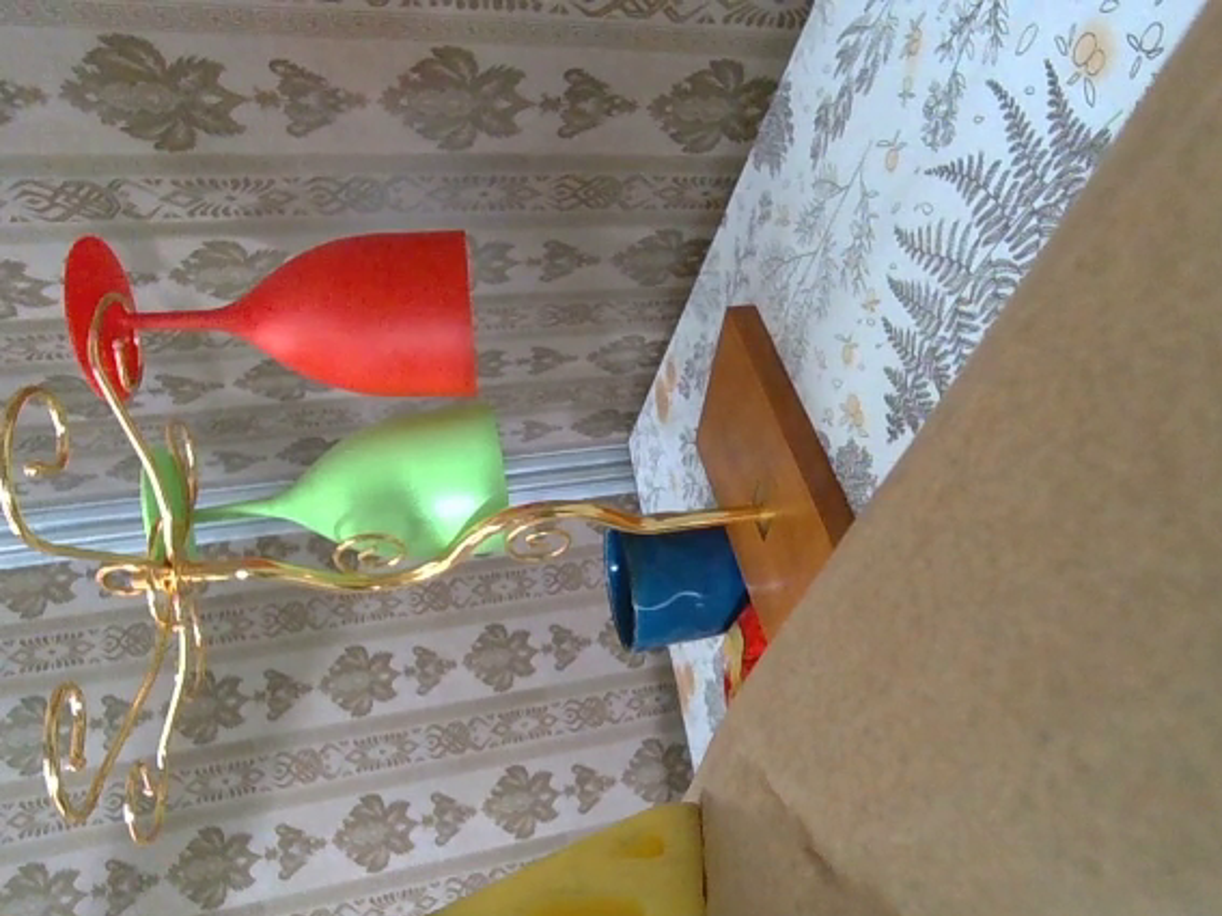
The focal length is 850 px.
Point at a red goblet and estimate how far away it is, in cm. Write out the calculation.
Position in the image: (360, 313)
Opposite edges: (67, 315), (470, 313)
Apparent size = sqrt((470 - 67)^2 + (315 - 313)^2) = 403 px
True size ≈ 16.8 cm
Depth = focal length * true size / apparent size = 850 * 16.8 / 403 = 35.4 cm
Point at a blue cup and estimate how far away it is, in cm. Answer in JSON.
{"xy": [677, 591], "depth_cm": 52.3}
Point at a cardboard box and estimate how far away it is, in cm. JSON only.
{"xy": [1042, 776], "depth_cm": 4.9}
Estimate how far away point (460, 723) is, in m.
0.818
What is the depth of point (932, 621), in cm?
6.1
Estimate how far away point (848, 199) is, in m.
0.377
